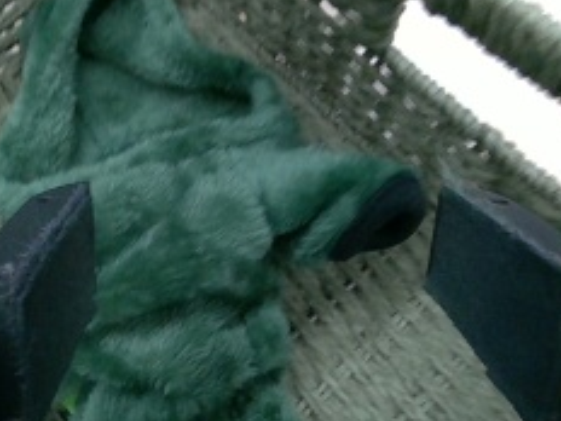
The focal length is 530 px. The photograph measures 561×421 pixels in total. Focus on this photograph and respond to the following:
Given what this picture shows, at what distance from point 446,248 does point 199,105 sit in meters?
0.146

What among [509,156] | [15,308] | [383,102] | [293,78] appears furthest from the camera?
[293,78]

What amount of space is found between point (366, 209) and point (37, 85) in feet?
0.440

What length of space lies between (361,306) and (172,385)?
3.22 inches

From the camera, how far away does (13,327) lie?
6.5 centimetres

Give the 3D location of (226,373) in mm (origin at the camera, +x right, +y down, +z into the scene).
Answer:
(-18, 52, 170)

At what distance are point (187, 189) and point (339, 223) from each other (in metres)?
0.050

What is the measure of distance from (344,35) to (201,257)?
8.9 cm

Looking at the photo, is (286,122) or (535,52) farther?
(286,122)

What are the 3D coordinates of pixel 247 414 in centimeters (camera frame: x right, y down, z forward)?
(-1.1, 6.6, 17.4)

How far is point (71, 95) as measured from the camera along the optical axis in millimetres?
205

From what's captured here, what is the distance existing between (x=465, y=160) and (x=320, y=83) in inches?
2.73

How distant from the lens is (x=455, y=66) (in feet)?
0.817

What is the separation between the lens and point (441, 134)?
0.582 ft

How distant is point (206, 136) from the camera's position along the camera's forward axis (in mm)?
196

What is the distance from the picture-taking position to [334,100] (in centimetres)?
21.8

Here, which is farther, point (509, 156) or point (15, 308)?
point (509, 156)

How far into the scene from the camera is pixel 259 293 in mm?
177

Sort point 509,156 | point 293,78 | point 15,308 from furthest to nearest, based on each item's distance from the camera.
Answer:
point 293,78, point 509,156, point 15,308

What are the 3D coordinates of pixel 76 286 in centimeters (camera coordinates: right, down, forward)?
(-3.5, 1.3, 8.7)

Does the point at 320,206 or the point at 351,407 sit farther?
the point at 351,407

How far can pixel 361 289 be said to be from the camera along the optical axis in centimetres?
21.2

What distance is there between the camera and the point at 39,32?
0.193 metres
